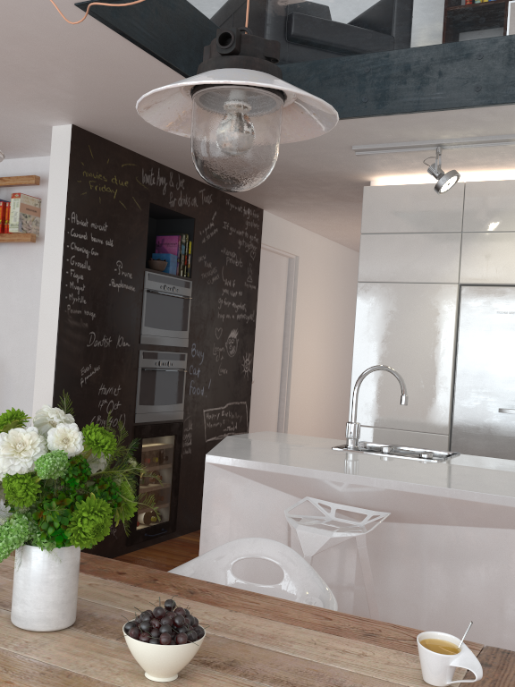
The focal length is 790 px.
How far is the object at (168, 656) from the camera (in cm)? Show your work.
Endpoints: (123, 637), (203, 641)
Physical size ≈ 14.0 cm
Size in the image = √((203 - 123)² + (641 - 637)²) = 80 px
Depth = focal length × physical size / size in the image = 790 × 14.0 / 80 = 138.2 cm
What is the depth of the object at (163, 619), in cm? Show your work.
Endpoints: (123, 629), (205, 630)
Physical size ≈ 14.5 cm
Size in the image = √((205 - 123)² + (630 - 629)²) = 82 px
Depth = focal length × physical size / size in the image = 790 × 14.5 / 82 = 139.7 cm
